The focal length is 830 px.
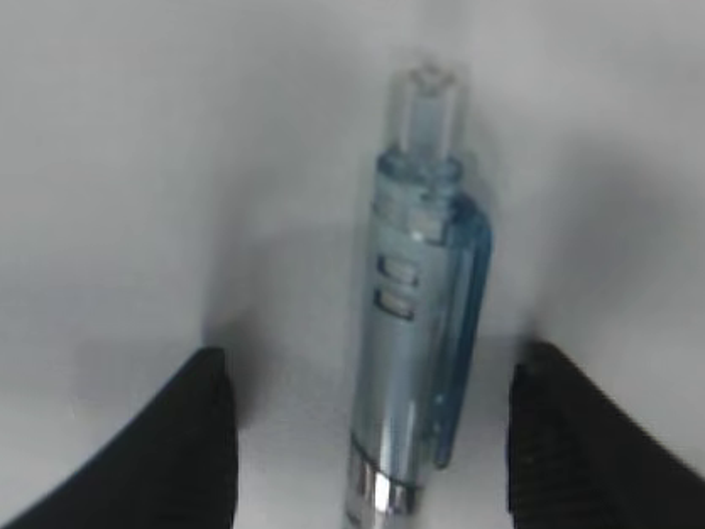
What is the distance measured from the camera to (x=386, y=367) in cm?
11.0

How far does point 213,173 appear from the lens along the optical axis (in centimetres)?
10.7

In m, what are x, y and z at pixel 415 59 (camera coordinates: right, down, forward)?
(0.008, -0.025, 0.099)

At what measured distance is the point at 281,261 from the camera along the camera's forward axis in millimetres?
113

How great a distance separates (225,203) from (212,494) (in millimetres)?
36

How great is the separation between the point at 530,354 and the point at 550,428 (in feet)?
0.073

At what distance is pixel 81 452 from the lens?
13.1 centimetres

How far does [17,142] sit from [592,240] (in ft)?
0.248

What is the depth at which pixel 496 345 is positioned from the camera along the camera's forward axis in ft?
0.392

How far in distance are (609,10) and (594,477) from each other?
0.052 meters

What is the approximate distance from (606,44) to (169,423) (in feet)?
0.221

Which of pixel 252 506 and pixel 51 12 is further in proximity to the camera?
pixel 252 506

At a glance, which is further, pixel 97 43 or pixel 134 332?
pixel 134 332

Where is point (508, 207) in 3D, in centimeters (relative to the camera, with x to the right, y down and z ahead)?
(2.1, -0.8, 10.8)

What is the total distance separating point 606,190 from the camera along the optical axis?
10.7 cm

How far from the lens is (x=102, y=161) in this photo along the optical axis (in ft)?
0.351

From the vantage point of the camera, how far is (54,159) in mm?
107

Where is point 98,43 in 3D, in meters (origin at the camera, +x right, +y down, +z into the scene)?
(-0.031, -0.027, 0.099)

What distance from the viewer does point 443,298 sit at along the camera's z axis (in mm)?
105

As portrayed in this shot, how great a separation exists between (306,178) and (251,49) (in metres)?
0.018
